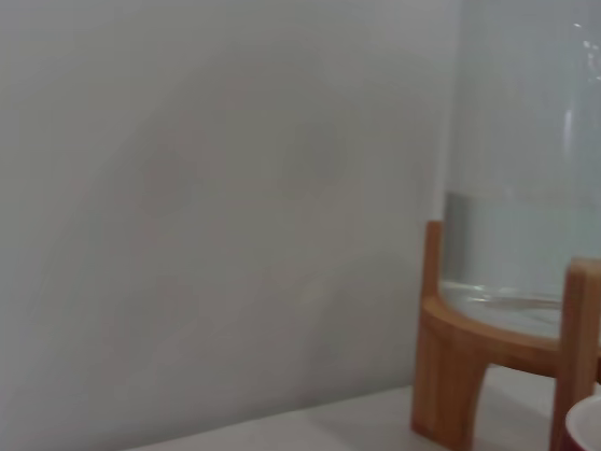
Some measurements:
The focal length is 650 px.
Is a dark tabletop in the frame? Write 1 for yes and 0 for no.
0
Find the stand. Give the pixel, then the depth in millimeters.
(448, 377), 405 millimeters
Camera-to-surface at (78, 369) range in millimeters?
Roughly 378 millimeters
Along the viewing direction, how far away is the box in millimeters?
I don't see the box anywhere in the frame.
